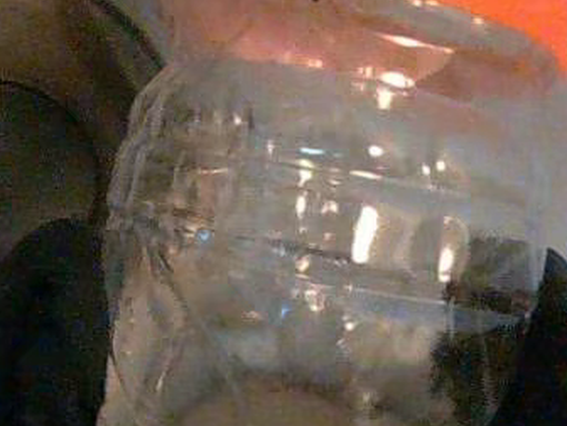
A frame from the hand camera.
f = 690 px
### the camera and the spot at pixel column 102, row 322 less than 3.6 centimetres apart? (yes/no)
No

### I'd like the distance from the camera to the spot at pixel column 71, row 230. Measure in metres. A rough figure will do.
Looks like 0.09 metres.

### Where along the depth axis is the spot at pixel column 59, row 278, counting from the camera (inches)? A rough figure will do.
Somewhere near 3 inches.

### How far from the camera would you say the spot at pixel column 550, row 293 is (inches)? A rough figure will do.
Roughly 3 inches.

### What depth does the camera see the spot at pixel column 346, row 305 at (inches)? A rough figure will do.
The spot at pixel column 346, row 305 sits about 3 inches away.

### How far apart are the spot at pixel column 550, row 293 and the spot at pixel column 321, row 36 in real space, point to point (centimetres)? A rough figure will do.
Straight line: 4 centimetres.

